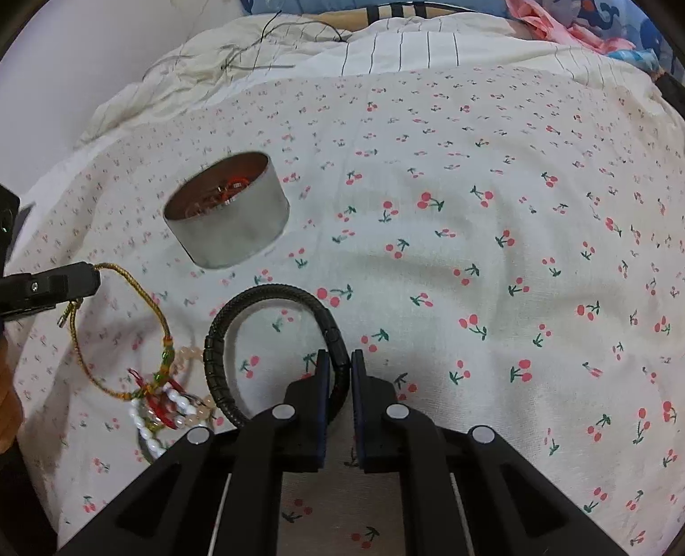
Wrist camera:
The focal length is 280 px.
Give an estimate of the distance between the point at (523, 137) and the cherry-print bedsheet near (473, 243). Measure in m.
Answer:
around 0.163 m
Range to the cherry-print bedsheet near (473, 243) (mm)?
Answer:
around 145 mm
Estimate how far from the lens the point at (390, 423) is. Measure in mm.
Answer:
around 71 mm
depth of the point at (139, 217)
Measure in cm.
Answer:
around 27.5 cm
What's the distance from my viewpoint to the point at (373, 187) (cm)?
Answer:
around 19.3 cm
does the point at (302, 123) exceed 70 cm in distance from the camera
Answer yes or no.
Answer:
no
